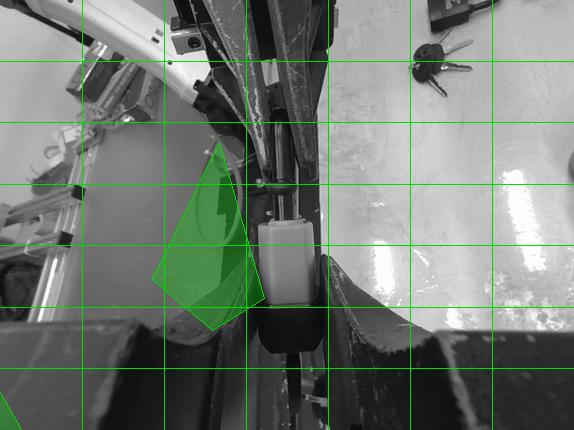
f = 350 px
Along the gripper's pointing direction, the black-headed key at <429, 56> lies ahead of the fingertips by 36.9 cm.
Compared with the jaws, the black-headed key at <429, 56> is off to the right.
